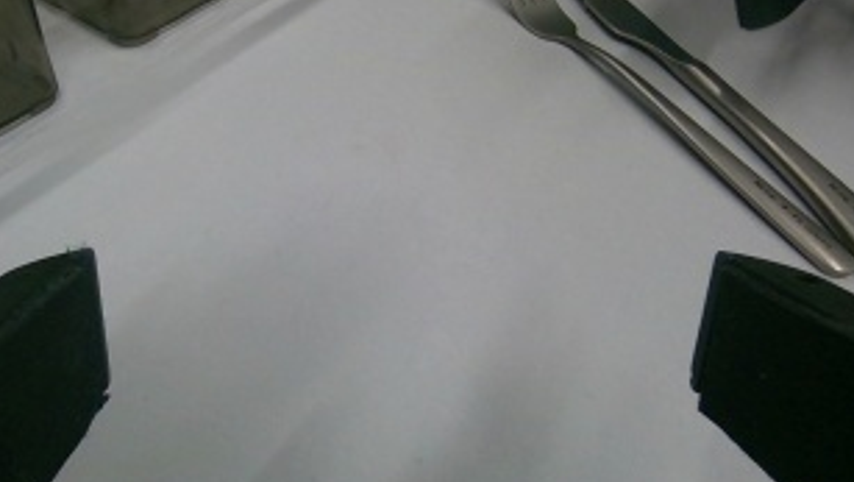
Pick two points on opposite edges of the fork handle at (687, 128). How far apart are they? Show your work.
Actual size ≈ 11.7 cm
Opposite edges: (598, 47), (848, 273)
Apparent size = √((848 - 598)² + (273 - 47)²) = 337 px
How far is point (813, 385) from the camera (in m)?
0.069
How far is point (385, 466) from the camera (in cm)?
13.8
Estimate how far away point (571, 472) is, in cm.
14.1
